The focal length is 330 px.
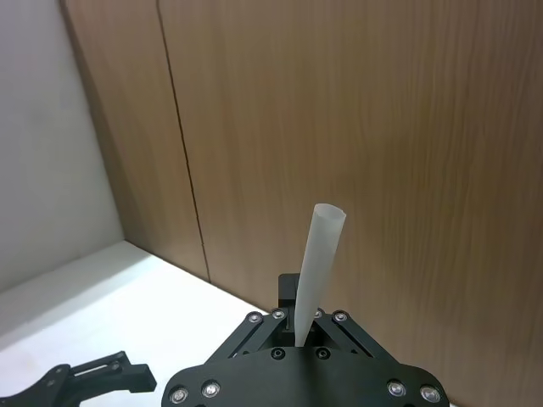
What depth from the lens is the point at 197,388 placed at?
0.110 meters

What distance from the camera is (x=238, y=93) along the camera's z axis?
453 mm

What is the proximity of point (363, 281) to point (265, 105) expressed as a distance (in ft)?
0.844

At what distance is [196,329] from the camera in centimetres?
56.1

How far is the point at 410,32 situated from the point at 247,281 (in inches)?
17.84

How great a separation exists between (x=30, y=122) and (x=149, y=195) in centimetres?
29.1

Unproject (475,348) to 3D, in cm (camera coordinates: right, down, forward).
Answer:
(21.8, 15.5, 35.5)

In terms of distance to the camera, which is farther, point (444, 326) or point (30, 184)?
point (30, 184)

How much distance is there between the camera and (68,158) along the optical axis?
0.767 m

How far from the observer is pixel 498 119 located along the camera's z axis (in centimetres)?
27.1

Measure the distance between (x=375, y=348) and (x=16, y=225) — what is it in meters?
0.844

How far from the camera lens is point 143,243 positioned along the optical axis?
2.749 ft

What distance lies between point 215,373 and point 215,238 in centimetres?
50.6

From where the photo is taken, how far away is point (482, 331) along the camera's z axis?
343 millimetres

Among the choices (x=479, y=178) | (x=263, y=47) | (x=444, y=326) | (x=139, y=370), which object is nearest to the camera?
(x=139, y=370)

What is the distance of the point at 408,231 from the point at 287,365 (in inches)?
11.12

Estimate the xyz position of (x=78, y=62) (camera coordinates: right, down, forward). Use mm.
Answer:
(-430, -313, 731)

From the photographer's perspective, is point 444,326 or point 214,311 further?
point 214,311

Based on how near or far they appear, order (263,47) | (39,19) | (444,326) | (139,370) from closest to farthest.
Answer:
1. (139,370)
2. (444,326)
3. (263,47)
4. (39,19)

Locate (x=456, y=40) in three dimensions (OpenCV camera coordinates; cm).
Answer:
(15.0, -13.4, 27.1)

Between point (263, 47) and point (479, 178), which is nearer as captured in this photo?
point (479, 178)

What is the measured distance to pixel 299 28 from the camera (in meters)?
0.360

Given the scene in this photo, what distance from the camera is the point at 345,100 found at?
1.160ft
